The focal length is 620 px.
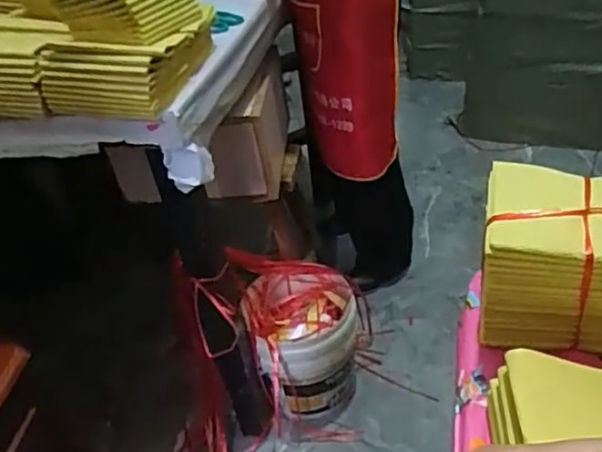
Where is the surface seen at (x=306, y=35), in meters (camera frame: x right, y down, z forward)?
(0.018, -0.428, 1.403)

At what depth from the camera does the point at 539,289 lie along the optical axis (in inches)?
20.58

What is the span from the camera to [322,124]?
1486 mm

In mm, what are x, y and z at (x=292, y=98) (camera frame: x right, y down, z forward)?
(-21, -501, 2467)

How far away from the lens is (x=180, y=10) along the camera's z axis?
96.7 centimetres

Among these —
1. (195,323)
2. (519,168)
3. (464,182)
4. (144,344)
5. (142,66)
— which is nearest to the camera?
(519,168)

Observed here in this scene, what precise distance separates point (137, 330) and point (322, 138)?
0.609 meters

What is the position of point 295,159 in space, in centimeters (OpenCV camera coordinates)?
(-0.6, -14.8, 140.0)

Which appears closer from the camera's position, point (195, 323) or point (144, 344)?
point (195, 323)

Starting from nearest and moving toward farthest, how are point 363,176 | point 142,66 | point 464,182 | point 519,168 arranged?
point 519,168 → point 142,66 → point 363,176 → point 464,182

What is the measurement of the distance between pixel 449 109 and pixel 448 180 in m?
0.404

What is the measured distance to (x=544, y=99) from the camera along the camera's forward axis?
202.1 cm

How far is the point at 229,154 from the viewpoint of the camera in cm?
121.3

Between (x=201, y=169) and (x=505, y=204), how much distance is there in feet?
1.703

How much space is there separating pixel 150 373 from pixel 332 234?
738mm

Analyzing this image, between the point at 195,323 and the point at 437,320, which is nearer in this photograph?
the point at 195,323

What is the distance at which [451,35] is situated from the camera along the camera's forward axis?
230.8 cm

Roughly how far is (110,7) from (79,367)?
0.786m

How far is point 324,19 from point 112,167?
1.963 ft

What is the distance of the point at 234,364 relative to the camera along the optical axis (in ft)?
4.122

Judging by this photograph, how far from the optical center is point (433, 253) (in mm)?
1809

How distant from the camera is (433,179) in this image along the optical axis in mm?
2028

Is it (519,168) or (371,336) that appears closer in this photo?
(519,168)
